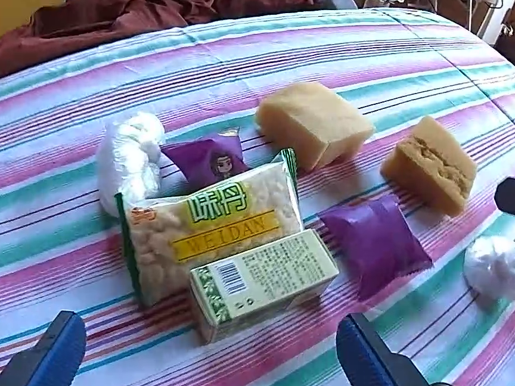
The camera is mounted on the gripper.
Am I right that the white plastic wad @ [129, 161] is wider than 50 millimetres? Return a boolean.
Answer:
false
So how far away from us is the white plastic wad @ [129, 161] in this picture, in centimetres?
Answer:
Roughly 20.5 centimetres.
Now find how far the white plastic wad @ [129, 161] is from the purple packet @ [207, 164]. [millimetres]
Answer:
They're about 46 millimetres apart.
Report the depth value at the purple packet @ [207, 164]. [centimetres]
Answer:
Around 21.7 centimetres.
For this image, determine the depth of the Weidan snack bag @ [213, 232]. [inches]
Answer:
I'd say 7.3 inches.
